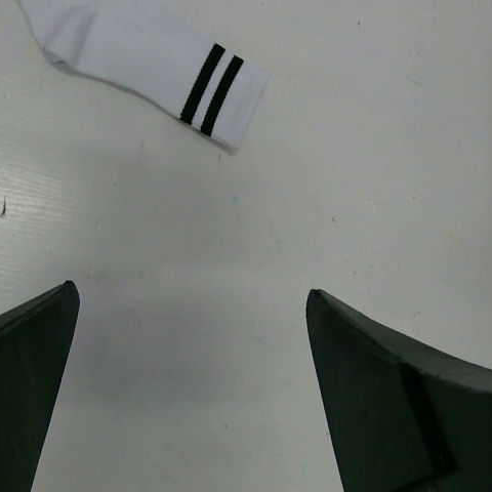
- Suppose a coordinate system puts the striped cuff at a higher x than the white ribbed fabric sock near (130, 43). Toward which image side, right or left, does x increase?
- right
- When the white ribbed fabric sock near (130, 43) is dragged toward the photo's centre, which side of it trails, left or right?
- left
